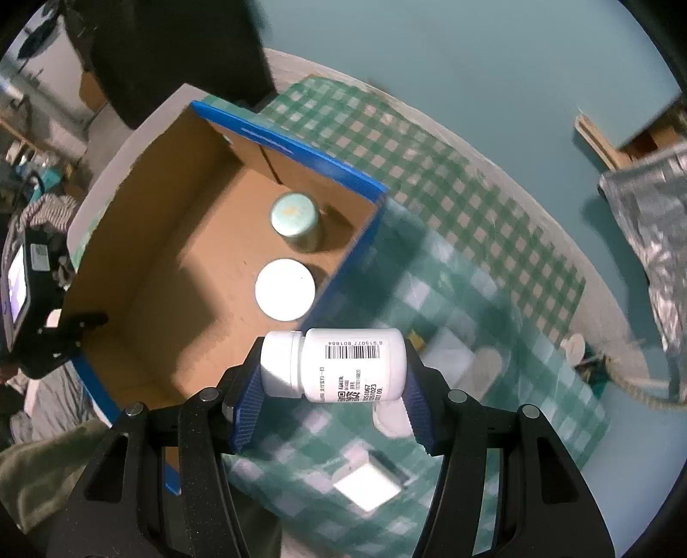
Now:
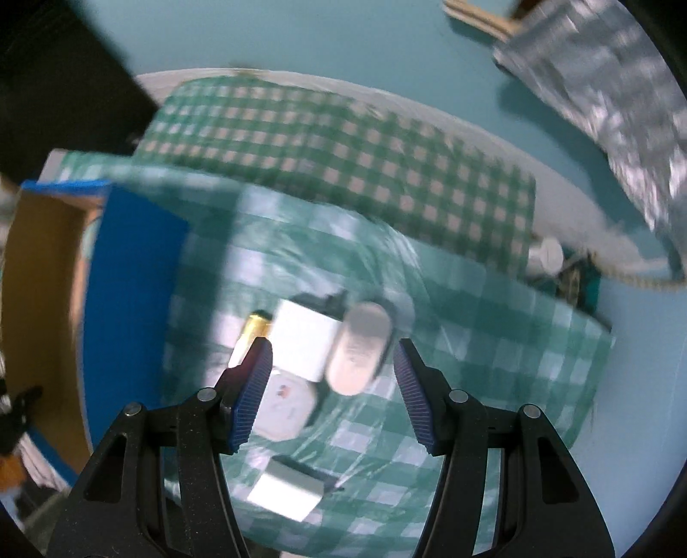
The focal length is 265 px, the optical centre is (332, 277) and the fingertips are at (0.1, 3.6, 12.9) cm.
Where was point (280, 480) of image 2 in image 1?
[377, 471]
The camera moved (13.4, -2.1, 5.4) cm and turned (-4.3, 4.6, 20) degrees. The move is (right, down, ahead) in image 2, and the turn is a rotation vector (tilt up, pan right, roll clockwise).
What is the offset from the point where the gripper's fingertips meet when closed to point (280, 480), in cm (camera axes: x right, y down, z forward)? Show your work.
Same point in image 1: (377, 471)
Lens distortion: too large to triangulate
Depth ≈ 17.5 cm
Right of the camera ≈ -4.5 cm
Down from the camera ≈ 17.5 cm
Offset = (right, down, depth) − fingertips = (-4.5, 17.5, 17.5) − (0.1, 3.6, 12.9) = (-4.6, 13.9, 4.6) cm
If I closed now, would that point be between the fingertips? no
